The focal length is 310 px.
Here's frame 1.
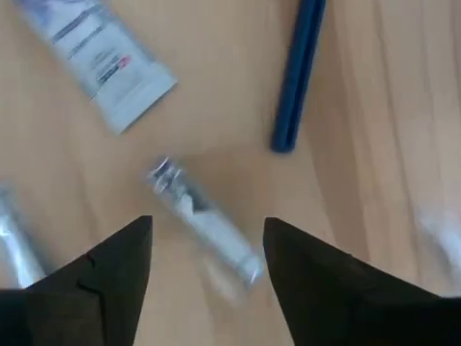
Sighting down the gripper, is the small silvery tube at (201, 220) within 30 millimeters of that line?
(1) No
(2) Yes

2

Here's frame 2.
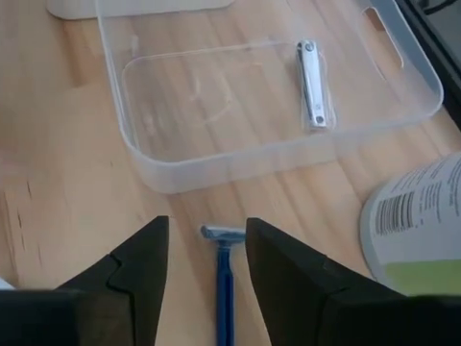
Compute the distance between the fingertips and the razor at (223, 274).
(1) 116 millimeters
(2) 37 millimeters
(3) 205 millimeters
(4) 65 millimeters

1

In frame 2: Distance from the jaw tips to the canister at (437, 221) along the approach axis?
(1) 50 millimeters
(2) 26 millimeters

1

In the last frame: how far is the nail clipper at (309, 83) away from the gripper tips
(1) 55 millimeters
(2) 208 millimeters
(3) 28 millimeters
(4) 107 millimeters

2

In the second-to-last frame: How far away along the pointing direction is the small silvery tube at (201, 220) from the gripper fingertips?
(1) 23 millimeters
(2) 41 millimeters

2

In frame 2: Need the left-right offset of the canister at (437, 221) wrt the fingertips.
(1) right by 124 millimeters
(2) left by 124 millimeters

1

